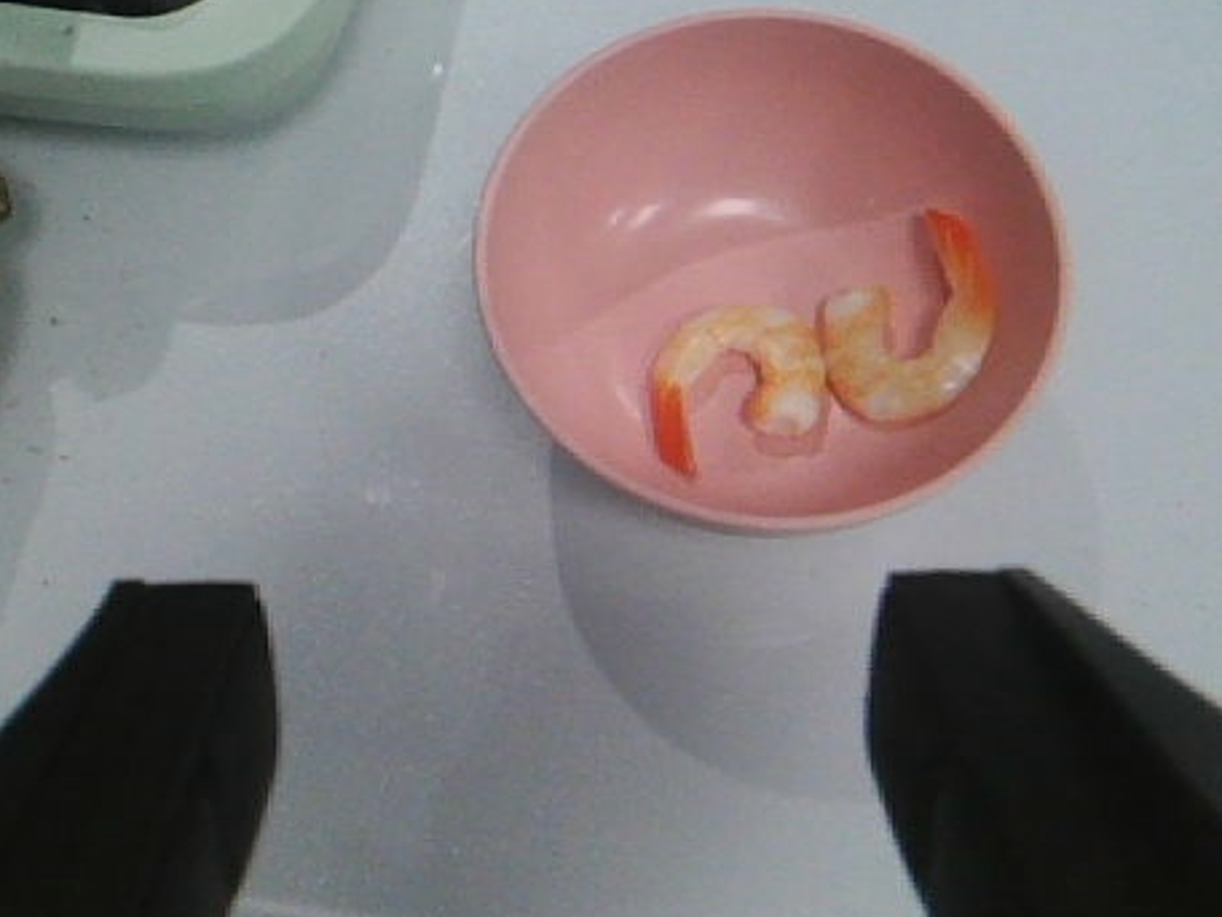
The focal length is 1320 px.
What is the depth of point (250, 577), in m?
0.340
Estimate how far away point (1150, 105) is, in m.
0.385
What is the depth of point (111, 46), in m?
0.340
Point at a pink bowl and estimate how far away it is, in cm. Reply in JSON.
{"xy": [732, 159], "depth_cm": 36.1}
